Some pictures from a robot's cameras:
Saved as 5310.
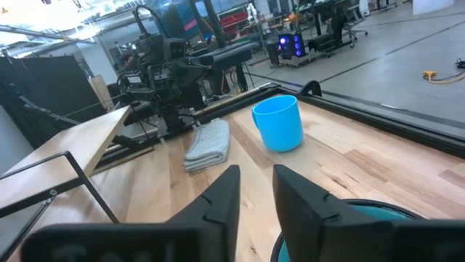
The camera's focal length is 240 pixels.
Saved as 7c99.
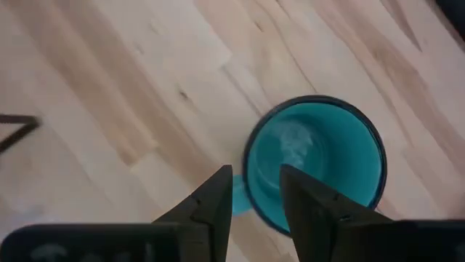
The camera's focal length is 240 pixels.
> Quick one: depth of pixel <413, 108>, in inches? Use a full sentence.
From the viewpoint of this photo, pixel <413, 108> is 10.9 inches away.
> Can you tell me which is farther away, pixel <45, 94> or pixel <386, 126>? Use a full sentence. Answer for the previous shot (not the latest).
Checking pixel <45, 94> against pixel <386, 126>, the farther from the camera turns out to be pixel <45, 94>.
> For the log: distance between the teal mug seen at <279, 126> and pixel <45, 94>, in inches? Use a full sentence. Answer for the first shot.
As the crow flies, the teal mug seen at <279, 126> to pixel <45, 94> is 160.7 inches.
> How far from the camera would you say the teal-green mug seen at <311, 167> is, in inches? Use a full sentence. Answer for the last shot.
Relative to the camera, the teal-green mug seen at <311, 167> sits at a depth of 10.6 inches.
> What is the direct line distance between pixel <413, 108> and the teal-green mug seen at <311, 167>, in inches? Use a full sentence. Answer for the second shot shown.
Between pixel <413, 108> and the teal-green mug seen at <311, 167>, the distance is 5.6 inches.
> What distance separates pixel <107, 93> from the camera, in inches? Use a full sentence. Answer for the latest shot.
Measured from the camera, pixel <107, 93> is 10.8 inches away.
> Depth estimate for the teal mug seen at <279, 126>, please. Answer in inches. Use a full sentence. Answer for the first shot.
Along the camera's viewing axis, the teal mug seen at <279, 126> is 17.0 inches out.
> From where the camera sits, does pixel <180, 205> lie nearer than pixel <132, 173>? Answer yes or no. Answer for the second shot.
Yes
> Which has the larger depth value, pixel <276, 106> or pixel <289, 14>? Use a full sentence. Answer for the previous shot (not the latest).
Comparing how far pixel <276, 106> and pixel <289, 14> are from the camera, the farther is pixel <289, 14>.
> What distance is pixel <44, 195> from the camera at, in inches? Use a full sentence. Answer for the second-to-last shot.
The estimated depth of pixel <44, 195> from the camera is 11.0 inches.
